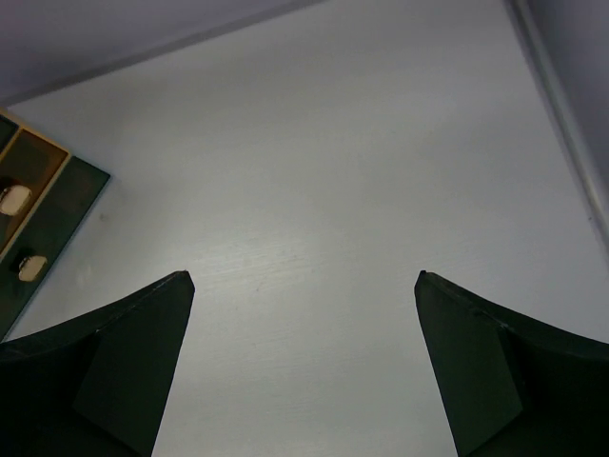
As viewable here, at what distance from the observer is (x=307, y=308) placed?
453 mm

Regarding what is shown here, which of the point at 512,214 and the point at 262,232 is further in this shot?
the point at 262,232

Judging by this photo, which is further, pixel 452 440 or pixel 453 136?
pixel 453 136

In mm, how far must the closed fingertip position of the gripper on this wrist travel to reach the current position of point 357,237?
318

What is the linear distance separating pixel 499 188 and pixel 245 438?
1.360 ft

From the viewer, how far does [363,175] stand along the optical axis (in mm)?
478

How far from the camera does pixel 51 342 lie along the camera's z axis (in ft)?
0.256

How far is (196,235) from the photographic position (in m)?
0.514

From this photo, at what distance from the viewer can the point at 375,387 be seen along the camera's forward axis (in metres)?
0.414

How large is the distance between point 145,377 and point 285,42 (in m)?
0.558

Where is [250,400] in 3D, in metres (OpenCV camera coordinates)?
(-0.060, 0.206, 0.442)

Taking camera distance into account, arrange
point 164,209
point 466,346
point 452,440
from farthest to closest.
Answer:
point 164,209 → point 452,440 → point 466,346

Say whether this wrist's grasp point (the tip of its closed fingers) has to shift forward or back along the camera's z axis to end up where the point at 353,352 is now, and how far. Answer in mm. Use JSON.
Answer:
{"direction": "forward", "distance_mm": 279}

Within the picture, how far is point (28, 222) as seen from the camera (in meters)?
0.484

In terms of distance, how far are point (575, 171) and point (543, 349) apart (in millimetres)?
462

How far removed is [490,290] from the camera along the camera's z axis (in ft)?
1.344

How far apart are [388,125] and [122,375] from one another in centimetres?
45.7

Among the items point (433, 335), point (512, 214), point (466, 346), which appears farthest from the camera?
point (512, 214)

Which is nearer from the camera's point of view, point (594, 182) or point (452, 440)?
point (452, 440)

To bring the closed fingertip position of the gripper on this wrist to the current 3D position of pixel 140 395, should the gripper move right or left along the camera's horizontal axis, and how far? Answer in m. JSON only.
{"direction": "left", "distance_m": 0.045}

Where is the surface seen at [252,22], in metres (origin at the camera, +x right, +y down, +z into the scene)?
(-0.077, -0.326, 0.593)

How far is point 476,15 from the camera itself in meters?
0.499

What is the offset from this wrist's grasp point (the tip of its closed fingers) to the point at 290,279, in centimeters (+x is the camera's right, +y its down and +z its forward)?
(-1.3, 4.4, 31.8)

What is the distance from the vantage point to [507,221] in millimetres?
422

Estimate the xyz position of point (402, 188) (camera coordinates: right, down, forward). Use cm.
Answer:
(12.5, -4.8, 46.1)

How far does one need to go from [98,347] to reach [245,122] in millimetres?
493

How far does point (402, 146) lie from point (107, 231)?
17.16 inches
